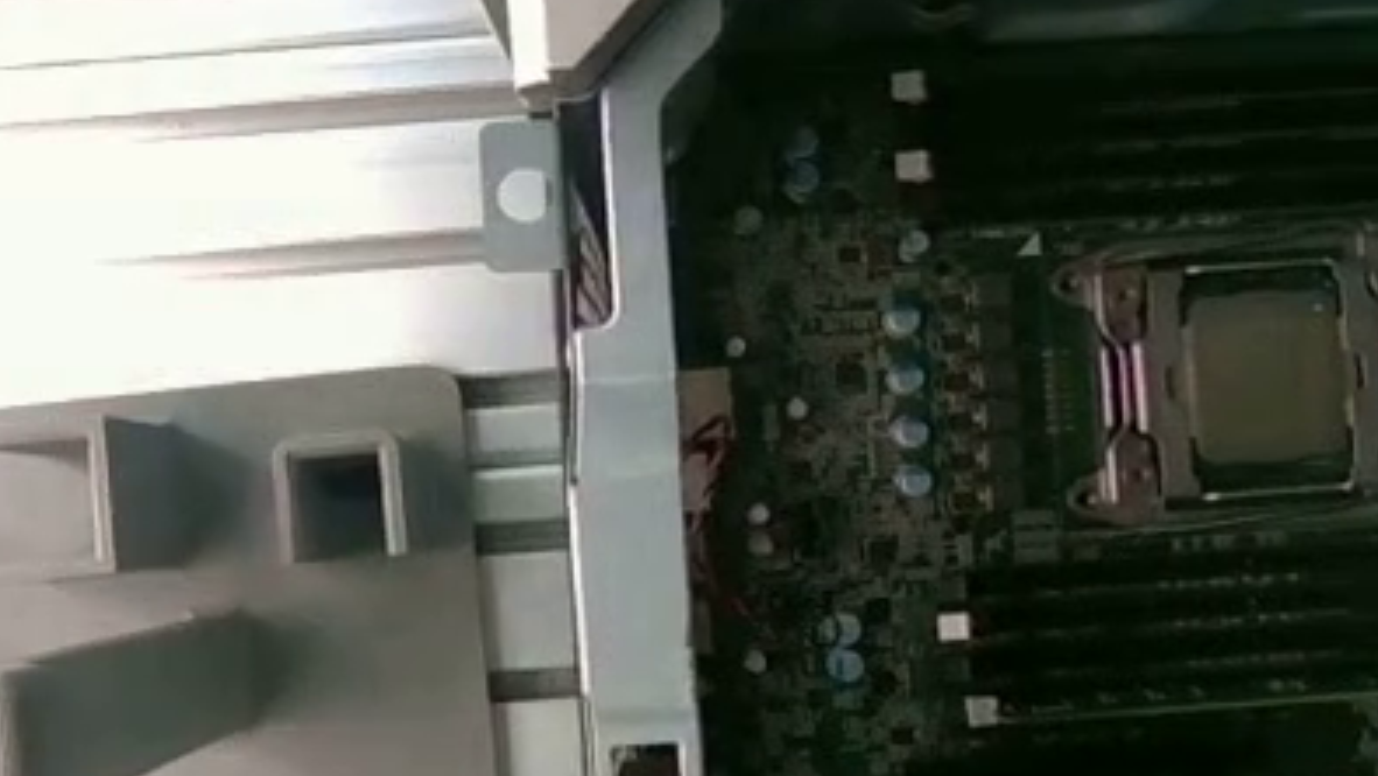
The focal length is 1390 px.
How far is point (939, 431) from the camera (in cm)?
35.7
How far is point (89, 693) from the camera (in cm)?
25.9
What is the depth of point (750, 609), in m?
0.352
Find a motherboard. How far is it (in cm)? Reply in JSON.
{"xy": [1239, 459], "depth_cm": 35.4}
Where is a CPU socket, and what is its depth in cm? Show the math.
Pixel: (1253, 354)
Opposite edges: (1242, 236), (1264, 518)
Span in pixels = sqrt((1264 - 1242)^2 + (518 - 236)^2) = 283 px
Actual span ≈ 7.3 cm
Depth = focal length * actual span / span in pixels = 1390 * 7.3 / 283 = 35.9 cm
